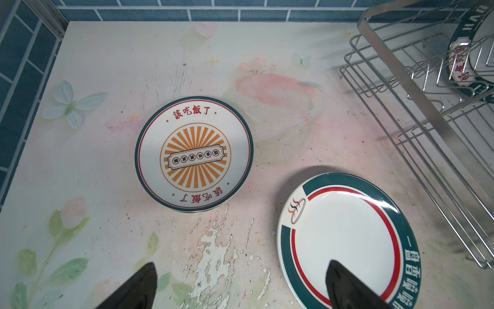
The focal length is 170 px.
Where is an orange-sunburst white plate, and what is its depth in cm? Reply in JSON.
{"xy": [194, 148], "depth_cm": 28.2}
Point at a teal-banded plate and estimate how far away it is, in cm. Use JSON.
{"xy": [342, 221], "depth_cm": 28.1}
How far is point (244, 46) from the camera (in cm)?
39.3
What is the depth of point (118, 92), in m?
0.348
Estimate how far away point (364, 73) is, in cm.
37.9
